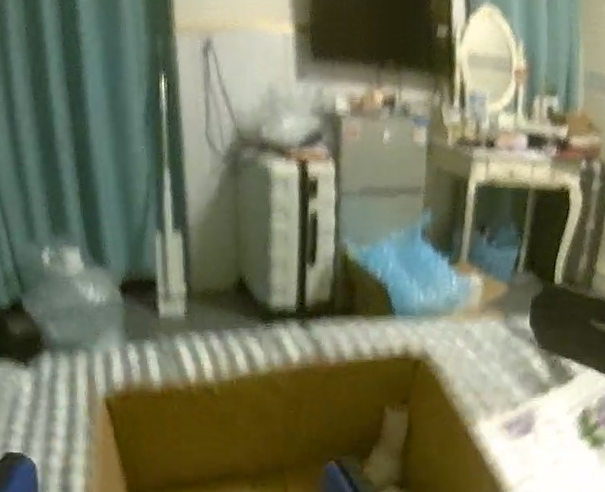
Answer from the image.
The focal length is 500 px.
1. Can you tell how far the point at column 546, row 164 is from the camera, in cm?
213 cm
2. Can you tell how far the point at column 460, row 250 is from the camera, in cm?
216 cm
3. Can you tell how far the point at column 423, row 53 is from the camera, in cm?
219 cm
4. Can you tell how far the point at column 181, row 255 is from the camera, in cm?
205 cm
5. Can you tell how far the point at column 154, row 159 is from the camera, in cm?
206 cm
